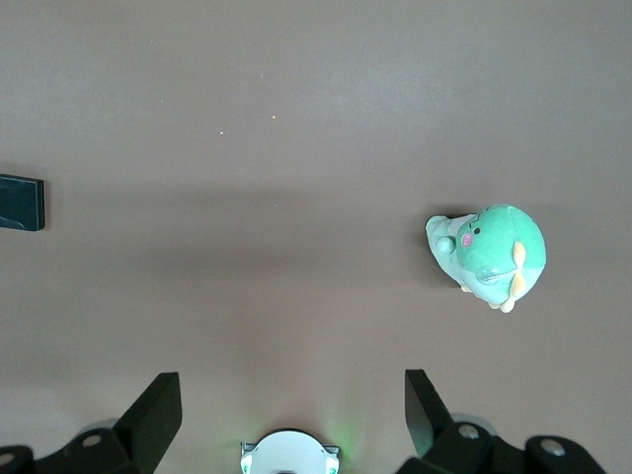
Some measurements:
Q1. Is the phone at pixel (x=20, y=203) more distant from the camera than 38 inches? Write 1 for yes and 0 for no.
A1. 0

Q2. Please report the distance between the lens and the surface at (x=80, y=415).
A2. Roughly 28.2 inches

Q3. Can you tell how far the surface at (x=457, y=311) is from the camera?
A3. Roughly 25.7 inches

